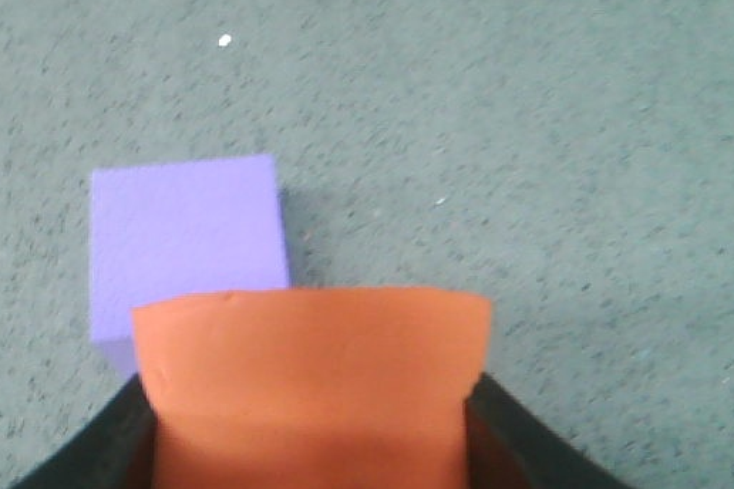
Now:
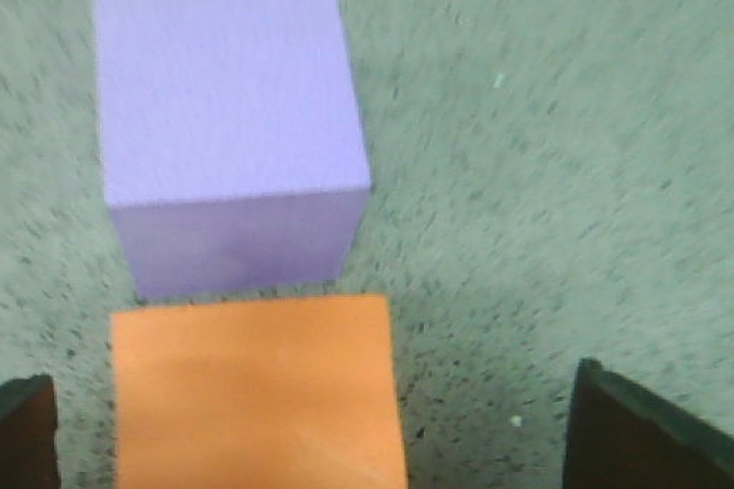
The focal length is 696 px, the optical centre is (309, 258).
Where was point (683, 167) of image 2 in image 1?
[599, 271]
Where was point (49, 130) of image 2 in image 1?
[72, 257]
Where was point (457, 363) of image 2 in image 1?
hidden
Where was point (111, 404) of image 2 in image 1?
hidden
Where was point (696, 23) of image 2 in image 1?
[616, 144]
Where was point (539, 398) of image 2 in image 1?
hidden
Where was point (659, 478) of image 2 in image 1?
on the gripper
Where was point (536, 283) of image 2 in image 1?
hidden
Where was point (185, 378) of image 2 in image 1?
hidden
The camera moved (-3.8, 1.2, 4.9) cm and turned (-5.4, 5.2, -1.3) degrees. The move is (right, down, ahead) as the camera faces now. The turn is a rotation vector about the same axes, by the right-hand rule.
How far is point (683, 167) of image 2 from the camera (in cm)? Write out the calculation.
Same point in image 1: (599, 271)
Lens distortion: small
With the camera's turn undone = (599, 271) rotated by (5.4, -5.2, 1.3) degrees = (528, 212)
Shift in x = 528 − 683 = -155 px
Pixels from centre = 528 − 309 = 219 px
Depth = (focal length × move right − pixels from centre × move ahead) / shift = (696 × (-3.8) − 219 × 4.9) / (-155) = (-2644.8 − 1073.1) / (-155) = -3717.9 / (-155) = 24.0 cm
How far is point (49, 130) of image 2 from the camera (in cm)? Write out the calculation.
Same point in image 1: (72, 257)
Lens distortion: small
With the camera's turn undone = (72, 257) rotated by (5.4, -5.2, 1.3) degrees = (-2, 184)
Shift in y = 184 − 130 = 54 px
Pixels from centre = 184 − 258 = -74 px
Depth = (focal length × move down − pixels from centre × move ahead) / shift = (696 × 1.2 − (-74) × 4.9) / 54 = (835.2 − (-362.6)) / 54 = 1197.8 / 54 = 22.2 cm
